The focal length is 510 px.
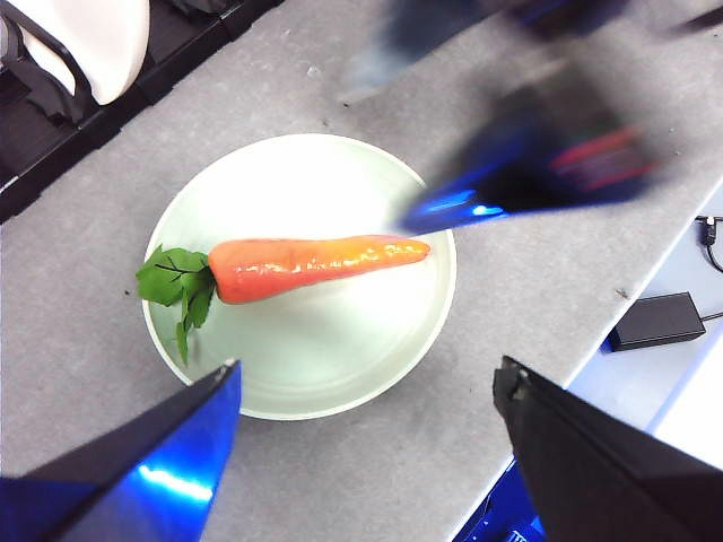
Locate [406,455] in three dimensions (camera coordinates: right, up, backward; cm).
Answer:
(2.1, -10.8, -30.2)

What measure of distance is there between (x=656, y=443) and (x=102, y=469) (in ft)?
0.30

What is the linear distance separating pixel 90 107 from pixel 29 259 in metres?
0.12

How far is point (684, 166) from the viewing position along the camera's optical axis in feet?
1.24

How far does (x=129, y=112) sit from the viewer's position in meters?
0.41

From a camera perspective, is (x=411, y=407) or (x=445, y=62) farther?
(x=445, y=62)

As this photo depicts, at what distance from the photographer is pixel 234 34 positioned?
446 mm

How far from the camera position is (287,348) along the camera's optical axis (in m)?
0.33

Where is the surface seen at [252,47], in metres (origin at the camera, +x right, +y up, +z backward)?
(-0.102, 0.194, -0.446)

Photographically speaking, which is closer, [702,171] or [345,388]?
[345,388]

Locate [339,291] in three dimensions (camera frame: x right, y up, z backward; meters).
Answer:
(-0.020, -0.013, -0.344)

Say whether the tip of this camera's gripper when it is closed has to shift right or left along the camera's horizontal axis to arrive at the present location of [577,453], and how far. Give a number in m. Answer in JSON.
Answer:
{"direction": "right", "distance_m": 0.037}

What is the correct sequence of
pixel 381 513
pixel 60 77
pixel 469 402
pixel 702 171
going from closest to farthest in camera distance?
1. pixel 381 513
2. pixel 469 402
3. pixel 702 171
4. pixel 60 77

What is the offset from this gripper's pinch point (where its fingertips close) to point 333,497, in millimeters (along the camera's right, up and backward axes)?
(-20, -102, -161)

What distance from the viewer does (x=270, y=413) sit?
0.29 m

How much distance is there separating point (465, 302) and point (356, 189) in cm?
11.4

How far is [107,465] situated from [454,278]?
0.26m

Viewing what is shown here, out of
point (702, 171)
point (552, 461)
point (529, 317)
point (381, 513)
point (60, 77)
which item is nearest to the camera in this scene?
point (552, 461)

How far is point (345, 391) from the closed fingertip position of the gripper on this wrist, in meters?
0.18

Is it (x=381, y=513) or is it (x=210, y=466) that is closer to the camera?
(x=210, y=466)

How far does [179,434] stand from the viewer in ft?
0.31

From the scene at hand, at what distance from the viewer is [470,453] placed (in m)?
0.30

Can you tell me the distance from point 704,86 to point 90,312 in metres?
0.49

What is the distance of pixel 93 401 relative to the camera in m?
0.32

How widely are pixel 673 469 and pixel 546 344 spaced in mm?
257

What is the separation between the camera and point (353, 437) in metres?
0.31

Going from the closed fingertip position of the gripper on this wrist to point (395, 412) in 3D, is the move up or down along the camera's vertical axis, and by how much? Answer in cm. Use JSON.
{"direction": "down", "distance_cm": 5.9}
